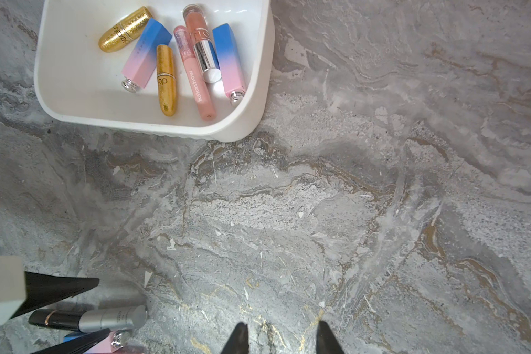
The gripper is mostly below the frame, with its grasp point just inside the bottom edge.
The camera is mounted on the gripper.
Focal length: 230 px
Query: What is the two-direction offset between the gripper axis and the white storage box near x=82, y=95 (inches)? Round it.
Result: You'd move 9in left and 3in up.
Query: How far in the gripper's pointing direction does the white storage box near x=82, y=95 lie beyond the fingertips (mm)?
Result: 230mm along the approach axis.
